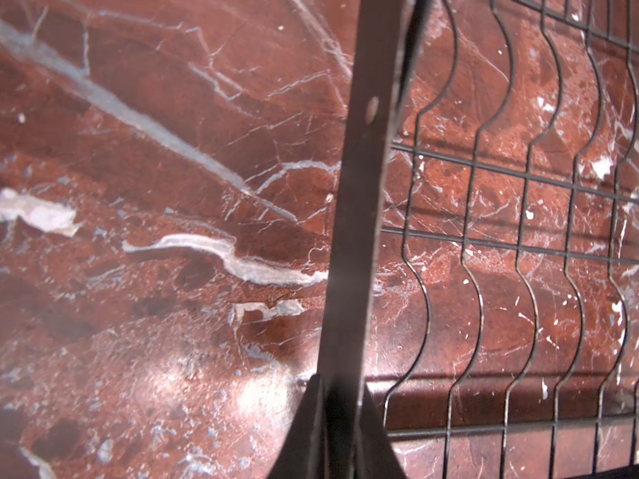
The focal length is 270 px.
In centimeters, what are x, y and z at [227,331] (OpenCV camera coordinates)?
(-4.4, 4.2, 13.4)

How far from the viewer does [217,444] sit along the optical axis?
0.13 m

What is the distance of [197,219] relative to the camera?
13.1cm

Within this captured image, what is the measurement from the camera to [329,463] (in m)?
0.08

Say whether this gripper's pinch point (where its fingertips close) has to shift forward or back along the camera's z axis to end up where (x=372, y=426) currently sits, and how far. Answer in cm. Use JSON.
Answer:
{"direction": "back", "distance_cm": 2.6}

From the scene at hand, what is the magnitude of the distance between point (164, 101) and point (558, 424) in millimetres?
302

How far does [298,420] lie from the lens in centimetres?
7.4

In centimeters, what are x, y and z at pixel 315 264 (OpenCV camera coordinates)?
(-0.1, 1.3, 14.2)

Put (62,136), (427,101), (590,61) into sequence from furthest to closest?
(590,61) → (427,101) → (62,136)

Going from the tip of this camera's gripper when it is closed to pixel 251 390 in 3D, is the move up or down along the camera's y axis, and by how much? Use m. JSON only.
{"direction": "down", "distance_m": 0.020}

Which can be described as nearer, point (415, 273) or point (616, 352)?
point (415, 273)

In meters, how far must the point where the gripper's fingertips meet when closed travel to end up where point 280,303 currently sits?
0.05

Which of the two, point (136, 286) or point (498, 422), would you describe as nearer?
point (136, 286)

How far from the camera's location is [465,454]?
0.16m

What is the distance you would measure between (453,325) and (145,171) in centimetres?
18.0

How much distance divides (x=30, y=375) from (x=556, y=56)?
0.34m

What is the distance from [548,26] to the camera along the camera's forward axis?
17.2 centimetres

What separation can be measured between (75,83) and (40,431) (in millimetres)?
138

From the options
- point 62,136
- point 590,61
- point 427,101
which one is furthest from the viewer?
point 590,61

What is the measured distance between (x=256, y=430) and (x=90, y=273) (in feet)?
0.33

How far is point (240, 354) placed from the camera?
135mm

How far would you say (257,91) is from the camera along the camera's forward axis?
13.6cm

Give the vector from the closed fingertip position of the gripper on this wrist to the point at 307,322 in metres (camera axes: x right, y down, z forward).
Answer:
(-0.013, -0.010, 0.046)

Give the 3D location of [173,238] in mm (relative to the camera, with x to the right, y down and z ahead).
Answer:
(-67, 0, 129)

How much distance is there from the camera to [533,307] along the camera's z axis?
0.560ft

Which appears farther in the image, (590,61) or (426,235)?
(590,61)

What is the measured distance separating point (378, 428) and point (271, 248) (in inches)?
3.53
